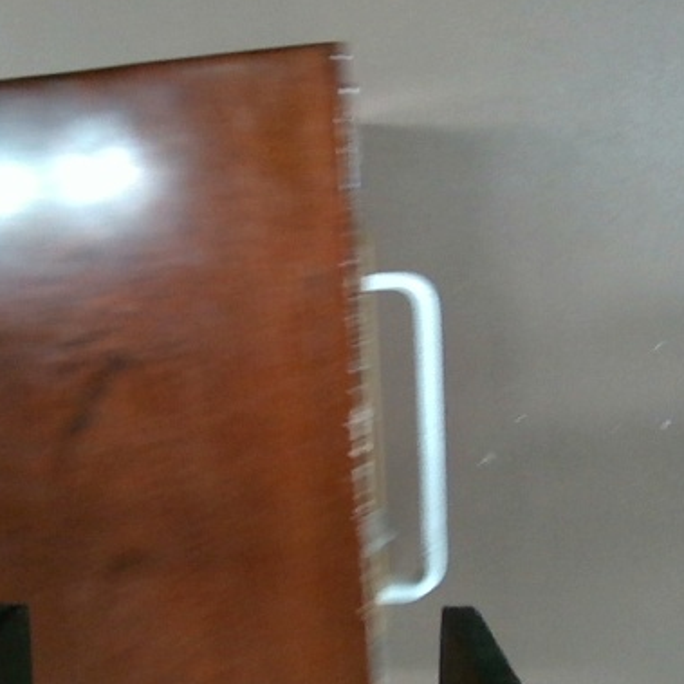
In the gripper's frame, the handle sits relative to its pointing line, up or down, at 96 millimetres up.
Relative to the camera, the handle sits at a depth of 480 millimetres.
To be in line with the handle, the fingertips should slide 103 millimetres right.
